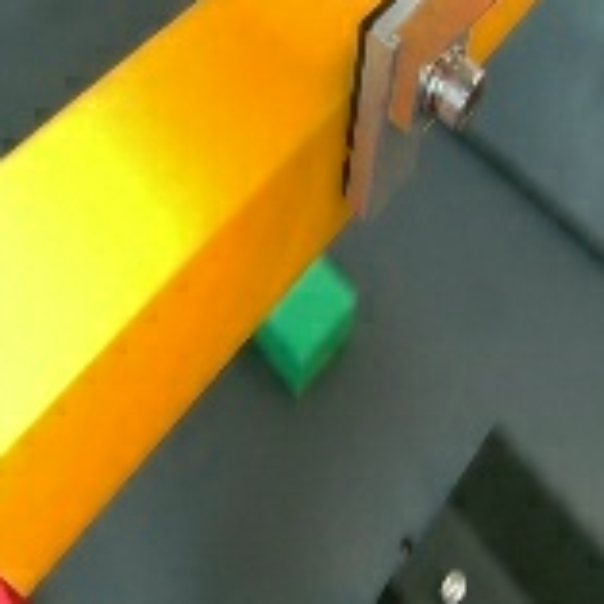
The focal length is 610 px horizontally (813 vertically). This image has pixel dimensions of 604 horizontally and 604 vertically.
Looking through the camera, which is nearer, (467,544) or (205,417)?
(467,544)

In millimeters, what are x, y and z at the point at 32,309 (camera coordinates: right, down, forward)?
(-47, 1, 103)

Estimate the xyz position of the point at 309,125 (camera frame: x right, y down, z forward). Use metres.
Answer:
(0.002, -0.028, 0.124)

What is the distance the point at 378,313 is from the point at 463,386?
0.06 metres

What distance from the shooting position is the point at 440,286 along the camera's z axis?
15.31 inches

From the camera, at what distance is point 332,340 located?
345 mm

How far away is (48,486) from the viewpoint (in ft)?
0.35

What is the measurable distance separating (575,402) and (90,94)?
32.3 cm

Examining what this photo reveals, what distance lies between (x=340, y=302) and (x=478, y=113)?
0.573 ft

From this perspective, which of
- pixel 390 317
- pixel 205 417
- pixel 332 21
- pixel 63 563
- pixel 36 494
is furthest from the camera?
pixel 390 317

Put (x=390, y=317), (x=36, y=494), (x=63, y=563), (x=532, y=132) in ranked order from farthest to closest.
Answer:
(x=532, y=132), (x=390, y=317), (x=63, y=563), (x=36, y=494)

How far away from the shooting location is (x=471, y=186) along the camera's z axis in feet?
1.40

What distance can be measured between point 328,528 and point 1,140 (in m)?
0.27

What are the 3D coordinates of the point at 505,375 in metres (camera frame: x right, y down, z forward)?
(0.120, 0.032, 0.367)

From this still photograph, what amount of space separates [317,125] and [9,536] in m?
0.08

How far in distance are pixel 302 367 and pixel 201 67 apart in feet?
0.70

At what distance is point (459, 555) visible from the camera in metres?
0.32

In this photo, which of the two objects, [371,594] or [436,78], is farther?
[371,594]

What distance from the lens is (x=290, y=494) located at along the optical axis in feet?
1.08

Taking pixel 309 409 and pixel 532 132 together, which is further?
pixel 532 132

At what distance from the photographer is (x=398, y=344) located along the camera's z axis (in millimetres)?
370

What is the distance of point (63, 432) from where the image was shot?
103 millimetres

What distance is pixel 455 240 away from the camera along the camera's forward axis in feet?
1.33
